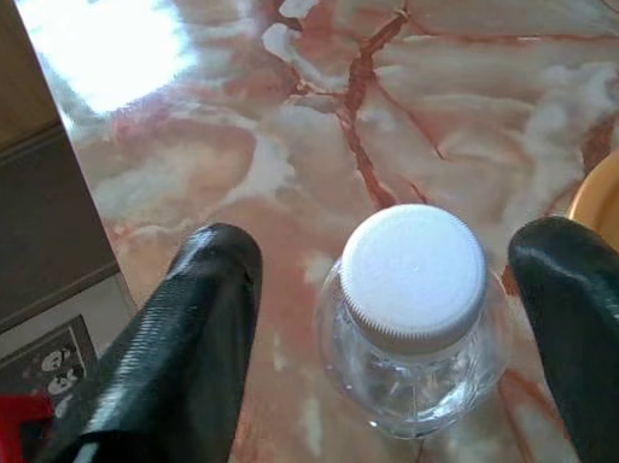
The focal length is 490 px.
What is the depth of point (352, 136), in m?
0.272
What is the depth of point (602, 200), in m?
0.179
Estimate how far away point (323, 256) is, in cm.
23.8
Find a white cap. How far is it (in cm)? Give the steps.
Pixel: (414, 275)
Edges: (413, 205), (413, 353)
Apparent size = 353 - 205 = 148 px
Actual size ~ 2.7 cm
Depth = focal length * actual size / apparent size = 490 * 2.7 / 148 = 8.9 cm
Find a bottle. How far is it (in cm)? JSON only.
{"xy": [412, 311], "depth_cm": 8.4}
